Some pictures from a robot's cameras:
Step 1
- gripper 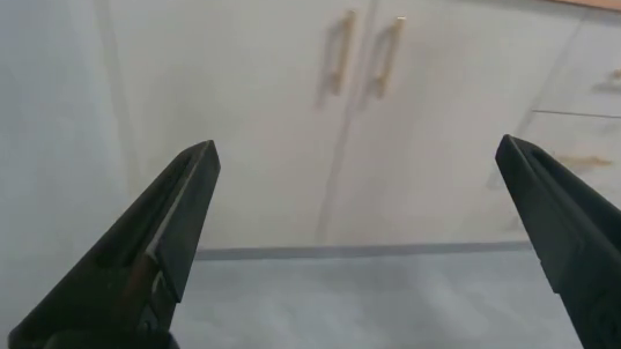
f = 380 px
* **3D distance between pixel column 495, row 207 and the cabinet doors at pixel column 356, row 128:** 0.495m
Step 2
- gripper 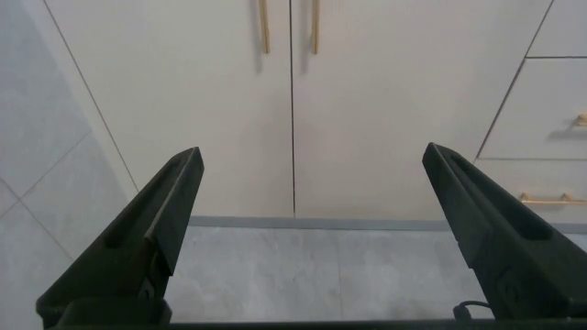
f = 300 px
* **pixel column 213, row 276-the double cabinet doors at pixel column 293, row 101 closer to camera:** the double cabinet doors at pixel column 293, row 101
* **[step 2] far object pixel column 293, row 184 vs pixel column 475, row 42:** pixel column 293, row 184
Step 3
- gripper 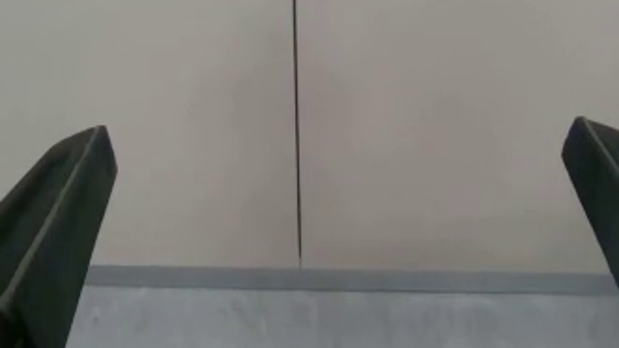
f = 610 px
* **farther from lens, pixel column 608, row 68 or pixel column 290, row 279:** pixel column 290, row 279
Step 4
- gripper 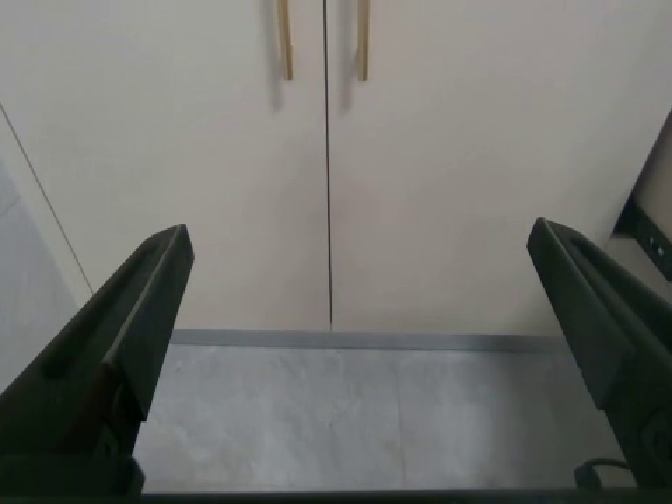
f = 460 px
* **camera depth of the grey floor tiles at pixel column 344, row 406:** 0.791m
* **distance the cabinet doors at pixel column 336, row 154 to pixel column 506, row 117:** 0.205m
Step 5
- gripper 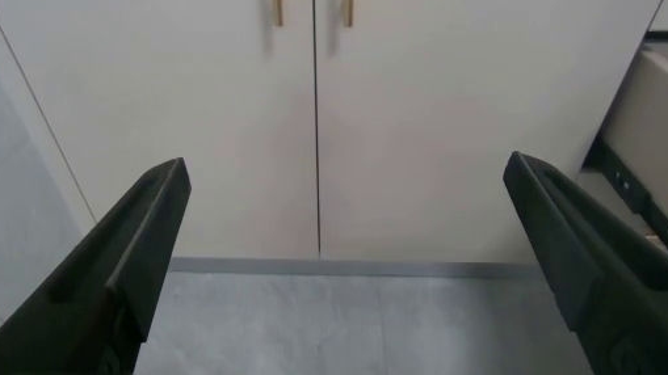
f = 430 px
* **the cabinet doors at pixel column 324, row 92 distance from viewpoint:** 0.573m
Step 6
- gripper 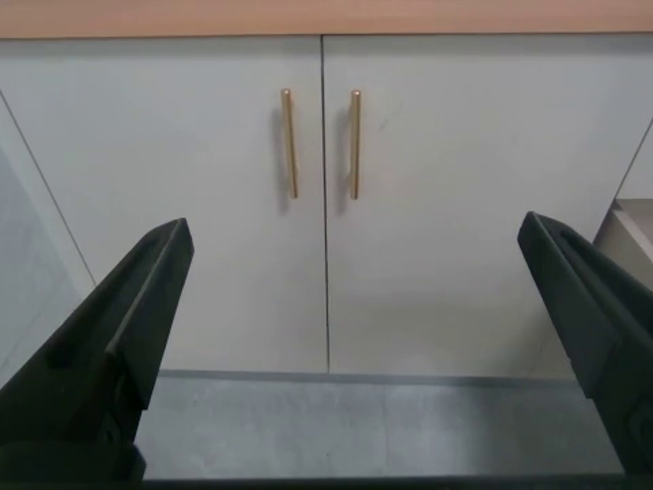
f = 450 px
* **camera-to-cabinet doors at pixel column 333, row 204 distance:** 0.625m
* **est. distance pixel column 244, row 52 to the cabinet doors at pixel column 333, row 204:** 0.230m
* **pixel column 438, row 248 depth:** 0.671m
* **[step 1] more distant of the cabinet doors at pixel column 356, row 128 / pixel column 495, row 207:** pixel column 495, row 207
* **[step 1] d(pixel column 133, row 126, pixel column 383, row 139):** 0.465m
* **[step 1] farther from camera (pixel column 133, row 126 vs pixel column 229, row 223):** pixel column 229, row 223
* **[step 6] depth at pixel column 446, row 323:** 0.782m
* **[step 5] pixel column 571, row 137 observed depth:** 0.617m
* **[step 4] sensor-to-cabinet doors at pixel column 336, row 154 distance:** 0.574m
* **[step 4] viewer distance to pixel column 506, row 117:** 0.537m
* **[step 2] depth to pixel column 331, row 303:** 0.726m
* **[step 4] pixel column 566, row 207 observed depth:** 0.616m
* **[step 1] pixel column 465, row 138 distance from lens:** 0.793m
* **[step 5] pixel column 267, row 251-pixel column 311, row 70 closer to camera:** pixel column 311, row 70
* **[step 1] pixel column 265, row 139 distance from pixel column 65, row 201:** 0.331m
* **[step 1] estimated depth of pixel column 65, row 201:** 0.562m
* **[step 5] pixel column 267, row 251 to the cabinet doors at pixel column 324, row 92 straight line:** 0.338m
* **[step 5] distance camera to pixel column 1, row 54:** 0.537m
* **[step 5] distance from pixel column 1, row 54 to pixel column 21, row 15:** 0.072m
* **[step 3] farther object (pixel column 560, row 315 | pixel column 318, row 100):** pixel column 560, row 315
